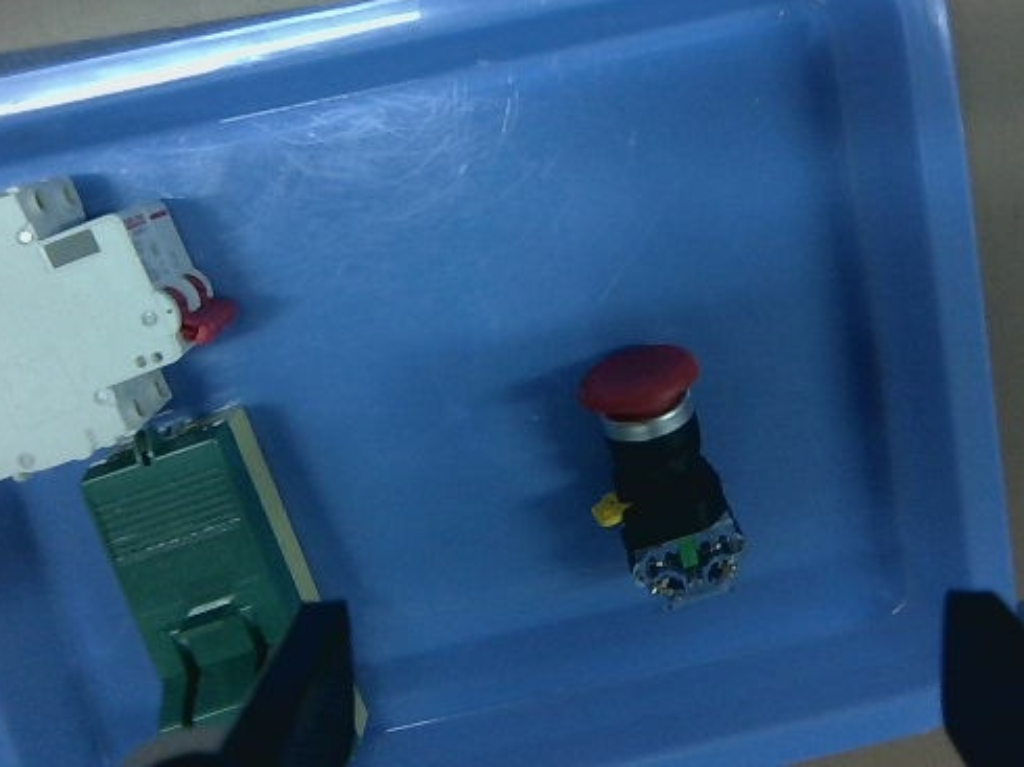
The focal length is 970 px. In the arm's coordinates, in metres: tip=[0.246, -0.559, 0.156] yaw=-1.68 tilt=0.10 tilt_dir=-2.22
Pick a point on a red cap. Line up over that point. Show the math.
Red cap: pixel (634, 385)
Going straight down, the gripper lands at: (561, 364)
Error right in the image ≈ 0.020 m
Error up in the image ≈ 0.000 m
Image right, in the arm's axes = (cos(yaw), sin(yaw)) = (cos(-1.68), sin(-1.68)) = (-0.109, -0.994)
Image up, in the arm's axes = (-sin(yaw), cos(yaw)) = (0.994, -0.109)
Move = error right · image right + error up · image up = 0.020 · (-0.109, -0.994) + 0.000 · (0.994, -0.109) = (-0.002, -0.020) m
New position = tip + move = (0.246, -0.559) + (-0.002, -0.020) = (0.244, -0.579) m
Distance to move = √((-0.002)² + (-0.020)²) = 0.02010 m
Lined up already (within 0.02 m)? 0.02010 ≥ 0.02, so no
